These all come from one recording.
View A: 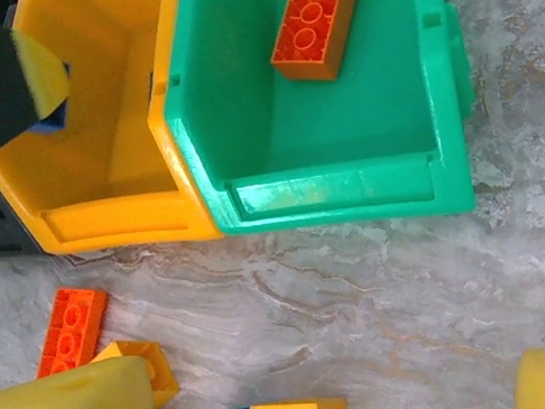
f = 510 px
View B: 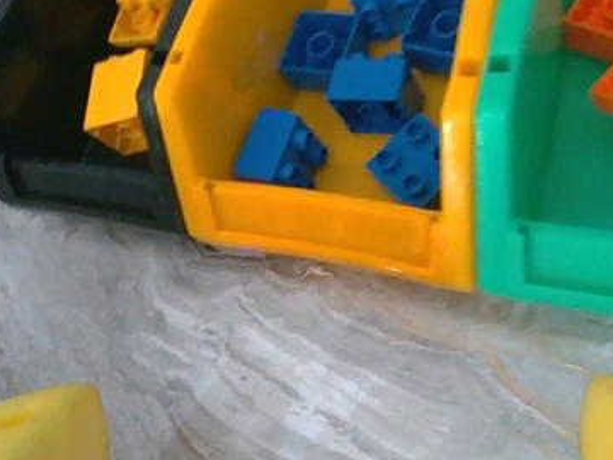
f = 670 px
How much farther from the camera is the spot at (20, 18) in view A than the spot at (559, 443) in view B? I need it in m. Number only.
0.078
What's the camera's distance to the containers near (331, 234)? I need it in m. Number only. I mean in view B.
0.245
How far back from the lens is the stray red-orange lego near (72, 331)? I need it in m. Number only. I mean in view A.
0.318
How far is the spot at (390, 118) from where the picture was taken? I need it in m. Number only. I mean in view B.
0.277
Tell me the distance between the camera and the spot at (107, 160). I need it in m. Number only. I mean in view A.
0.343
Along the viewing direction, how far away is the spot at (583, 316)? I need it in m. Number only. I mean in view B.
0.235
